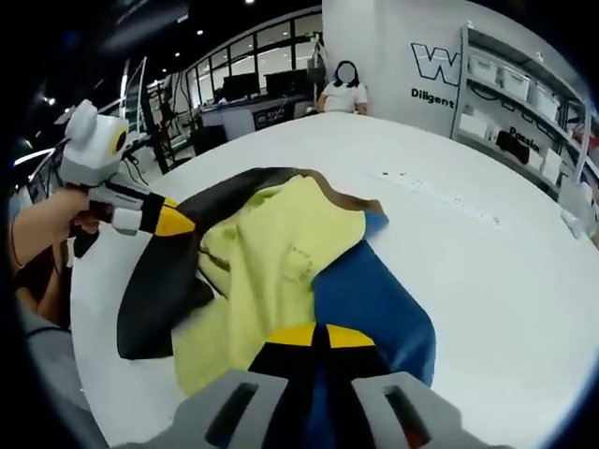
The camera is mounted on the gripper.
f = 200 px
> Please report the distance between the lens and the spot at pixel (363, 207).
1) 67 millimetres
2) 390 millimetres
3) 121 millimetres
4) 217 millimetres
4) 217 millimetres
> For this photo, is the spot at pixel (475, 202) or the spot at pixel (325, 210) closer to the camera?
1) the spot at pixel (475, 202)
2) the spot at pixel (325, 210)
2) the spot at pixel (325, 210)
> Check whether the distance from the camera to the spot at pixel (457, 124) exceeds 2000 millimetres.
1) No
2) Yes
1) No
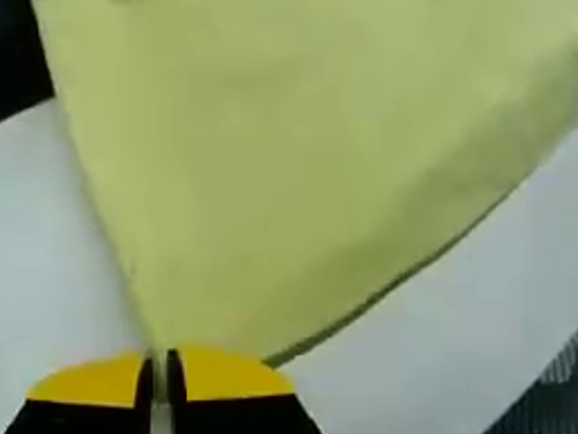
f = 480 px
> Please report the distance between the lens and the spot at pixel (412, 3).
1) 193 millimetres
2) 127 millimetres
3) 444 millimetres
4) 293 millimetres
1) 193 millimetres
> For this photo, is the spot at pixel (23, 300) or the spot at pixel (369, 57) closer to the camera?
1) the spot at pixel (23, 300)
2) the spot at pixel (369, 57)
1) the spot at pixel (23, 300)
> Check whether the distance from the camera to the spot at pixel (46, 396) exceeds 200 millimetres.
1) No
2) Yes
1) No
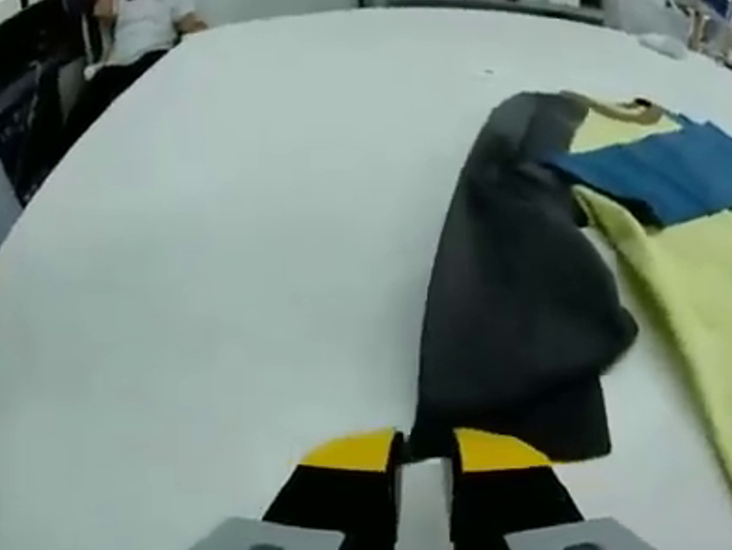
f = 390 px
> Please report the distance between the lens and the spot at pixel (625, 511).
1) 95 millimetres
2) 47 millimetres
3) 23 millimetres
1) 95 millimetres
> For this photo, is the spot at pixel (716, 452) or the spot at pixel (147, 138) closer to the camera?
1) the spot at pixel (147, 138)
2) the spot at pixel (716, 452)
2) the spot at pixel (716, 452)
> Check whether the distance from the camera to the spot at pixel (177, 344) exceeds 90 millimetres.
1) No
2) Yes
2) Yes
